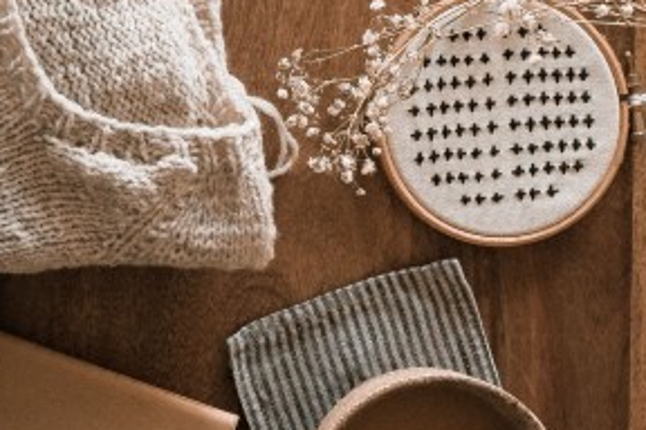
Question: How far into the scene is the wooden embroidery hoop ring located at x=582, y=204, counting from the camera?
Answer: 28.0 inches

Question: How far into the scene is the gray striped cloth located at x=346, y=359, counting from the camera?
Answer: 27.9 inches

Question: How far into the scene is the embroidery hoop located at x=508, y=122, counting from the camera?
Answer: 27.9 inches

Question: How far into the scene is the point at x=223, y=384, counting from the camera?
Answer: 28.1 inches

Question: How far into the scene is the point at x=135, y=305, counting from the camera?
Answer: 28.0 inches

